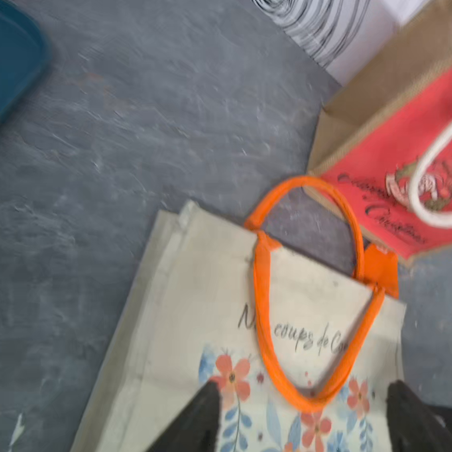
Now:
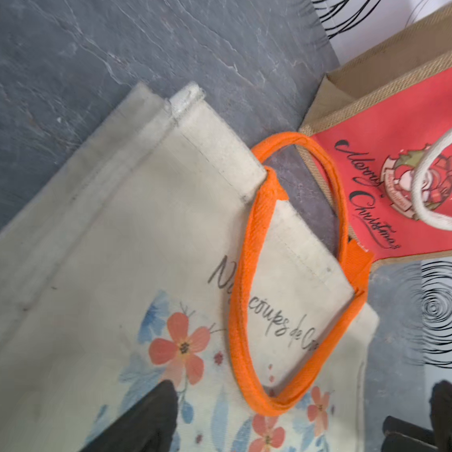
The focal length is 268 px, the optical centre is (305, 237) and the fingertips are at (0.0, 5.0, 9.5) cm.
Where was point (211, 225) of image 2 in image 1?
[228, 287]
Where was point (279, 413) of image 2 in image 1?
[321, 407]
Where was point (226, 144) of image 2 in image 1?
[222, 230]
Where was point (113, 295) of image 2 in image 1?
[179, 356]
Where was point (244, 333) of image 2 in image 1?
[273, 355]
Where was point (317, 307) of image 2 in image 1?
[336, 316]
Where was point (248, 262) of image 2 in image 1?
[260, 304]
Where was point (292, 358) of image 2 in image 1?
[325, 361]
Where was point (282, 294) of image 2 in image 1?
[300, 315]
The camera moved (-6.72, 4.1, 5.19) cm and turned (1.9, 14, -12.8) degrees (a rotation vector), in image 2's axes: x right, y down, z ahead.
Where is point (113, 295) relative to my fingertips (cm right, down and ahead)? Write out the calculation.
Same point in image 1: (179, 356)
Lens distortion: small, but non-square pixels can throw off triangulation
Depth ≈ 14.4 cm
Right of the camera ≈ -10.3 cm
Down from the camera ≈ 2.9 cm
From the fingertips = (right, down, depth) − fingertips = (-10.3, 2.9, 14.4) − (0.0, 5.0, 9.5) = (-10.3, -2.1, 4.9) cm
Between the fingers? no
